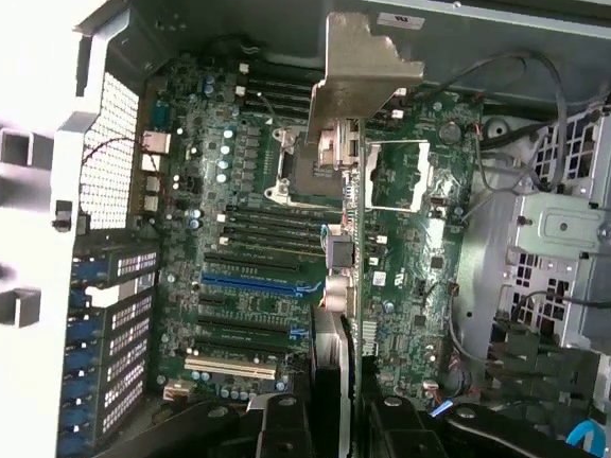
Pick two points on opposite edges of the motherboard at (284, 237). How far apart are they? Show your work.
Actual size ≈ 29.8 cm
Endpoints: (148, 224), (459, 255)
Apparent size = √((459 - 148)² + (255 - 224)²) = 313 px
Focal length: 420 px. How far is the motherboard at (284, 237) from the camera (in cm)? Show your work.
Depth = focal length × actual size / apparent size = 420 × 29.8 / 313 = 40.0 cm
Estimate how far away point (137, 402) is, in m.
0.38
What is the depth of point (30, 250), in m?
0.41
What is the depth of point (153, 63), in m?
0.32
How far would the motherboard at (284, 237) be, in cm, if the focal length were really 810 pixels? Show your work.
Depth = focal length × actual size / apparent size = 810 × 29.8 / 313 = 77.1 cm
